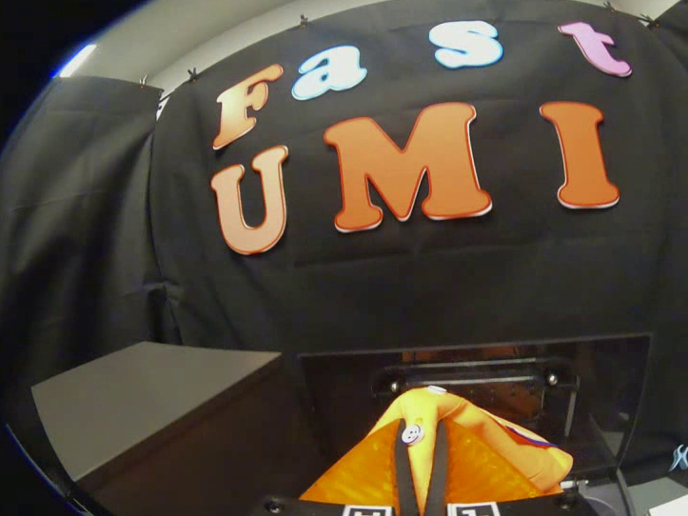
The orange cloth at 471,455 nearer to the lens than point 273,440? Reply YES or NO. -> YES
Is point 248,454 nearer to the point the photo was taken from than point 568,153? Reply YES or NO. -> YES
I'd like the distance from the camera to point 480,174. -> around 24.4 inches
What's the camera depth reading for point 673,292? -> around 16.0 inches
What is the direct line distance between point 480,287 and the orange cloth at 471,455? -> around 23.8 inches
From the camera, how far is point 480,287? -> around 24.9 inches
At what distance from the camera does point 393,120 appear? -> around 27.3 inches
